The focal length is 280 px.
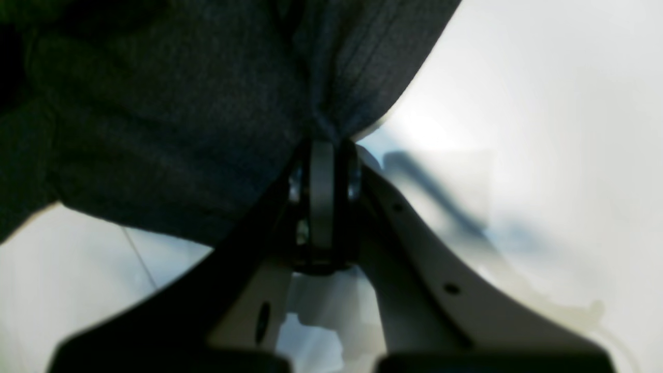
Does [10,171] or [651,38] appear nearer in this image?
[651,38]

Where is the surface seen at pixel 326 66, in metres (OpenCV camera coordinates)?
(-0.002, -0.043, 0.102)

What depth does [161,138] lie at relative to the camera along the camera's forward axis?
0.387 feet

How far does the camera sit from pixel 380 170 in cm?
11.6

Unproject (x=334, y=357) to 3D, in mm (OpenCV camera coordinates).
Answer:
(1, 85, 140)

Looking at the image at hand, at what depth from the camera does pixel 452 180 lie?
0.113 m

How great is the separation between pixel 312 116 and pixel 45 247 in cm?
15.9

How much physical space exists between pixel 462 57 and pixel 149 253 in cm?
15.9

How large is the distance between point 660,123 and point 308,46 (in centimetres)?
12.9

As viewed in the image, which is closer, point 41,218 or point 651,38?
point 651,38

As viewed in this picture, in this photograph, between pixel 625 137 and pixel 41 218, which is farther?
pixel 41 218

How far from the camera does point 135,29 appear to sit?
0.358 ft

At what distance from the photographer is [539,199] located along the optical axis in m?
0.111

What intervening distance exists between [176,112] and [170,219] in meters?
0.047

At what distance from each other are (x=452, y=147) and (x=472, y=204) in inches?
0.98

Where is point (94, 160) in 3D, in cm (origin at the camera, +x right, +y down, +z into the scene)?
(-10.4, -1.1, 12.3)

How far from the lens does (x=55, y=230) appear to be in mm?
141

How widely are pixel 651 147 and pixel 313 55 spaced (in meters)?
0.128

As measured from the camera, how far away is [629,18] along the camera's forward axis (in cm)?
9.3

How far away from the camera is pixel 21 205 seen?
0.133 metres

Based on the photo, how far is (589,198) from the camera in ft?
0.356
